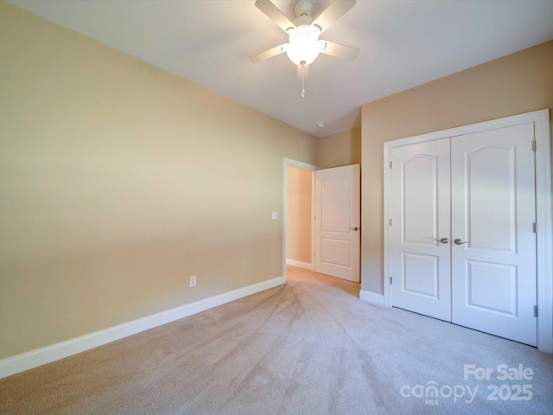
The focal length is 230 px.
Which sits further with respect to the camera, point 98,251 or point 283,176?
point 283,176

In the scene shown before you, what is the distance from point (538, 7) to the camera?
1675mm

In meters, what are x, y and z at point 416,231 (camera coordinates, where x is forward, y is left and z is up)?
(2.75, -1.70, -0.29)

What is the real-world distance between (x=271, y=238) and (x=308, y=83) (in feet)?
7.30

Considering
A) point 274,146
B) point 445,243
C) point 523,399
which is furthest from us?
point 274,146

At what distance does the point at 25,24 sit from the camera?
1.76m

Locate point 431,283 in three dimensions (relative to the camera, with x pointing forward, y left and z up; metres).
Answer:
(2.64, -1.80, -0.88)

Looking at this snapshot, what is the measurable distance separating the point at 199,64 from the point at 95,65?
2.99 feet

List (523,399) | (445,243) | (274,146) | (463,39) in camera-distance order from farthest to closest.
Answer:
(274,146) > (445,243) > (463,39) > (523,399)

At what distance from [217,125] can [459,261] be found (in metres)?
3.23

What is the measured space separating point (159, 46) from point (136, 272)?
218 cm

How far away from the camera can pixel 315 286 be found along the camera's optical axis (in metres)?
3.74

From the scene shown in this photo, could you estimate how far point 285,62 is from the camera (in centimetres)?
230

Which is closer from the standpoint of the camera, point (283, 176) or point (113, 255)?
point (113, 255)

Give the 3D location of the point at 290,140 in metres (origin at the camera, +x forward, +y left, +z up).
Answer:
(4.00, -0.25, 1.18)

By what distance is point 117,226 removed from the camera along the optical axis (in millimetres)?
2160

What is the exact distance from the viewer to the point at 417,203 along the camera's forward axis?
9.01 ft

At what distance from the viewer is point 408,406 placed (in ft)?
4.71

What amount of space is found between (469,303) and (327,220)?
2388 mm

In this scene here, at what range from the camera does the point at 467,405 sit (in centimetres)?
146

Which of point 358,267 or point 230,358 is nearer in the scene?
point 230,358

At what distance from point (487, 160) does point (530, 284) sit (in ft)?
3.96

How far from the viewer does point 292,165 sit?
4.07m
